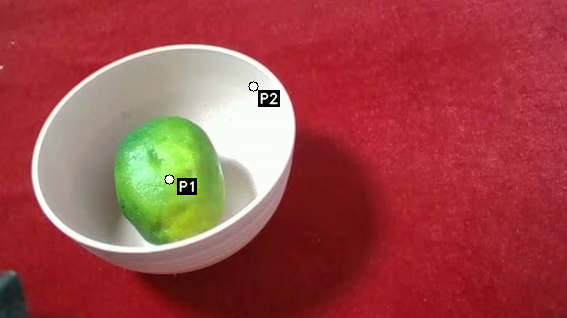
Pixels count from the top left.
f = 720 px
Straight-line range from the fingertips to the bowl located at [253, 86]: 13 inches.
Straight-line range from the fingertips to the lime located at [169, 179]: 11 inches.
